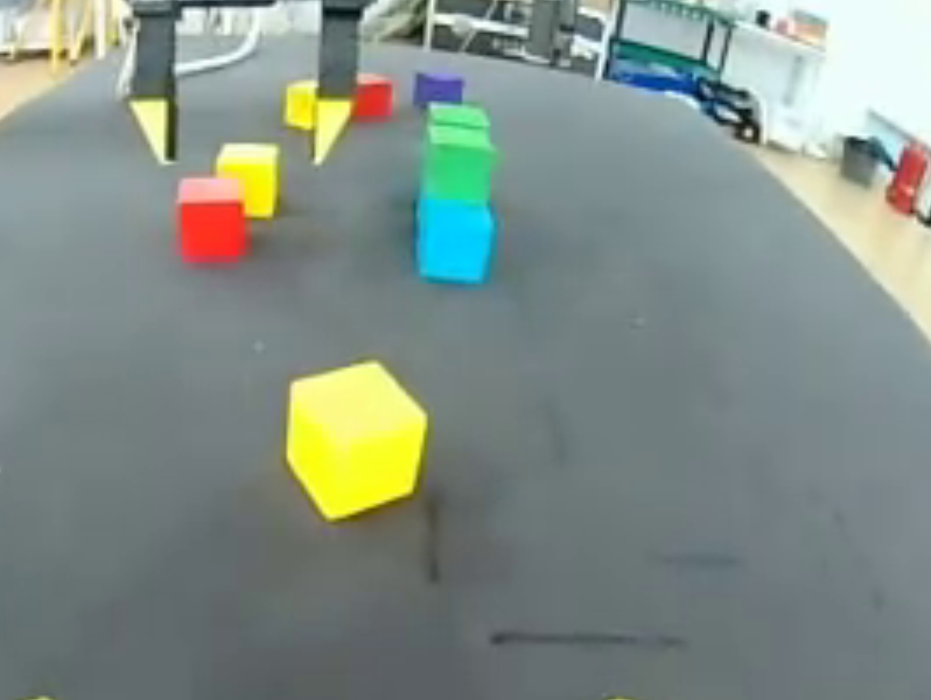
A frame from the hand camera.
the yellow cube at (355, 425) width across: 43 mm
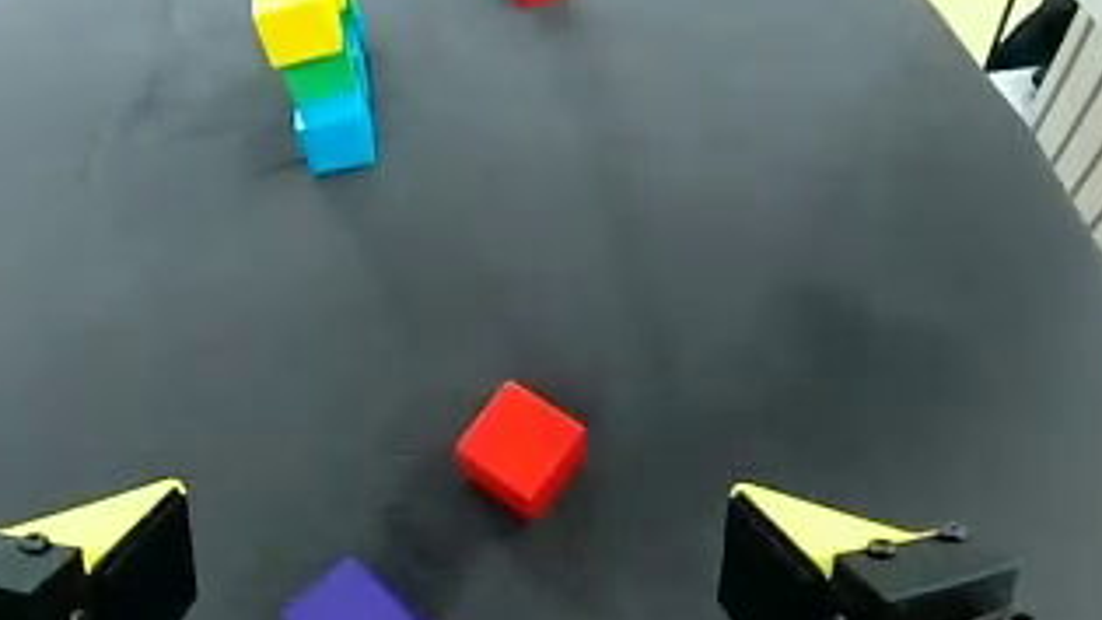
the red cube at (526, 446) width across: 35 mm
